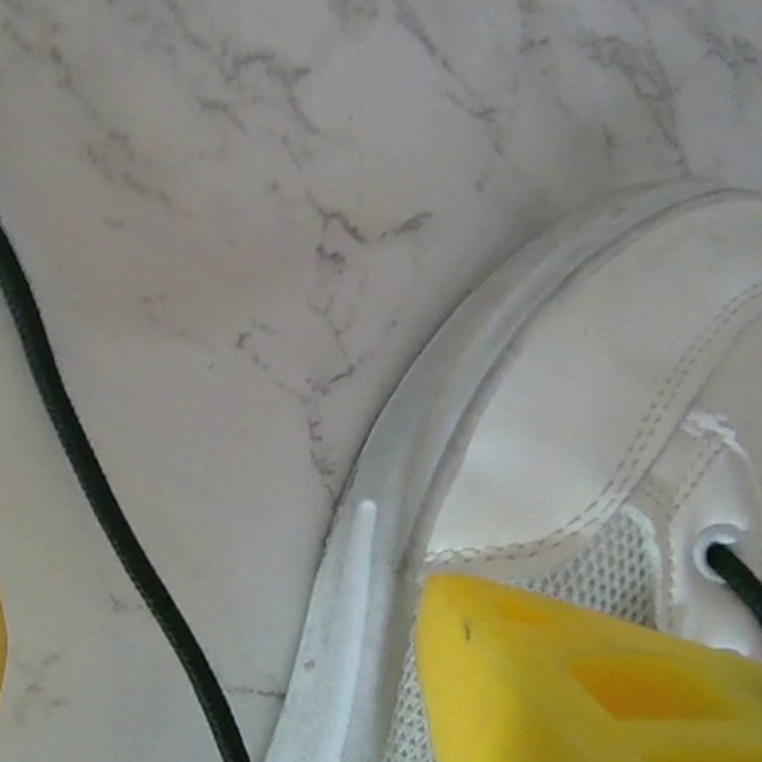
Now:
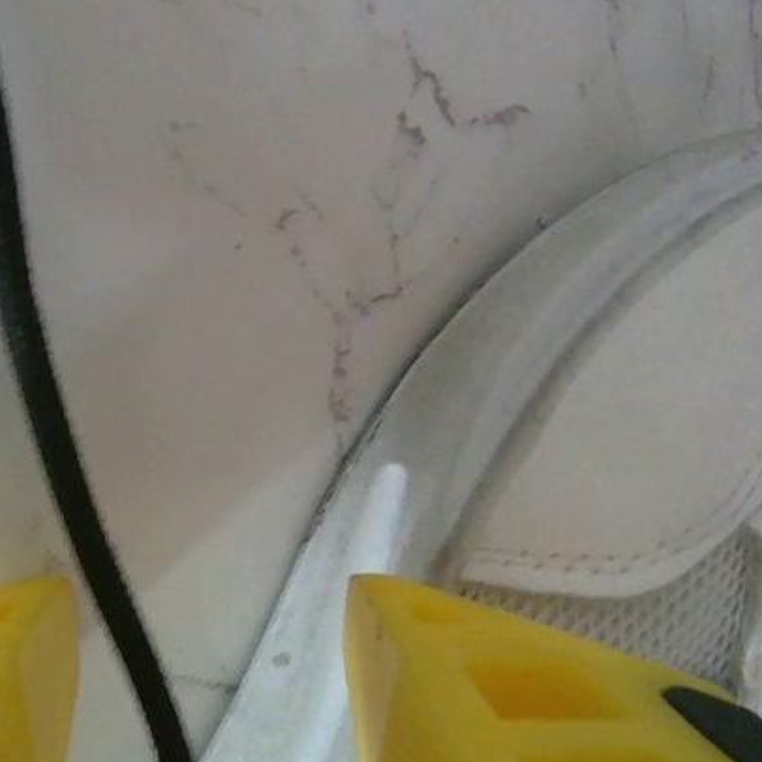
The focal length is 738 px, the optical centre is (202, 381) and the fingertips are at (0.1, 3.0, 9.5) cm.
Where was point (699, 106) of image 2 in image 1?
[605, 164]
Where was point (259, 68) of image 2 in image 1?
[200, 249]
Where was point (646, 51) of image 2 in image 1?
[533, 141]
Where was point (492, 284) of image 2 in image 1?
[428, 348]
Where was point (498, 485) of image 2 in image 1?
[435, 504]
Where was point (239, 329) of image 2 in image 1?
[225, 422]
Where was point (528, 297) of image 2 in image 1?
[450, 356]
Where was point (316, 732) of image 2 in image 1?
[337, 718]
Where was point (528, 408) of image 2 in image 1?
[451, 441]
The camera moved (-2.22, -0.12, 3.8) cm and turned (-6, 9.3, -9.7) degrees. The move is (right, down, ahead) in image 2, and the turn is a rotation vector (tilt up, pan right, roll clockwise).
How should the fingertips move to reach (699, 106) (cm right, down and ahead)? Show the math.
In image 1: (605, 164)
Lens distortion: small
Without the rotation = (605, 164) rotated by (6, -9.3, 9.7) degrees = (506, 156)
Shift in x = 506 − 699 = -193 px
Pixels from centre = 506 − 202 = 304 px
Depth = (focal length × move right − pixels from centre × move ahead) / shift = (738 × (-2.22) − 304 × 3.8) / (-193) = (-1638.36 − 1155.2) / (-193) = -2793.56 / (-193) = 14.5 cm
Right of the camera ≈ 9.9 cm
Down from the camera ≈ -5.5 cm
From the fingertips = (right, down, depth) − fingertips = (9.9, -5.5, 14.5) − (0.1, 3.0, 9.5) = (9.8, -8.5, 5.0) cm
Between the fingers? no
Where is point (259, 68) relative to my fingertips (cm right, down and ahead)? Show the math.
In image 1: (200, 249)
Lens distortion: small
Without the rotation = (200, 249) rotated by (6, -9.3, 9.7) degrees = (108, 157)
Shift in x = 108 − 259 = -151 px
Pixels from centre = 108 − 202 = -94 px
Depth = (focal length × move right − pixels from centre × move ahead) / shift = (738 × (-2.22) − (-94) × 3.8) / (-151) = (-1638.36 − (-357.2)) / (-151) = -1281.16 / (-151) = 8.5 cm
Right of the camera = (x − centre x) × depth / focal length = (259 − 202) × 8.5 / 738 = 0.7 cm
Down from the camera = (y − centre y) × depth / focal length = (68 − 381) × 8.5 / 738 = -3.6 cm
From the fingertips = (right, down, depth) − fingertips = (0.7, -3.6, 8.5) − (0.1, 3.0, 9.5) = (0.6, -6.6, -1.0) cm
Between the fingers? no
